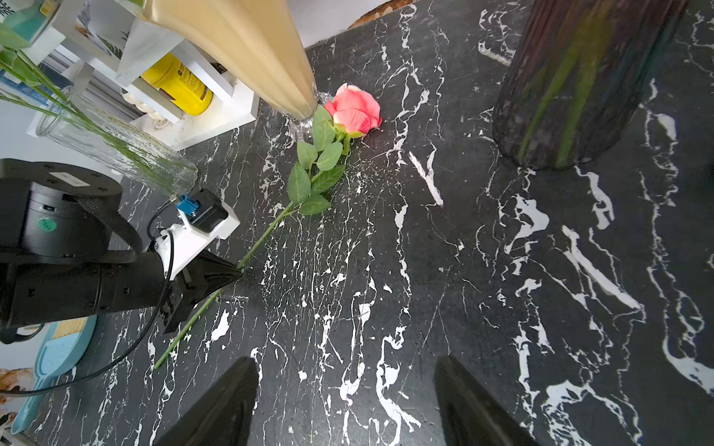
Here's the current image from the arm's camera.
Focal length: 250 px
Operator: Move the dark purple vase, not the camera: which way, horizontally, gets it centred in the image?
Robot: left
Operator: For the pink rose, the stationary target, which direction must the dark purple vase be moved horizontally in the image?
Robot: left
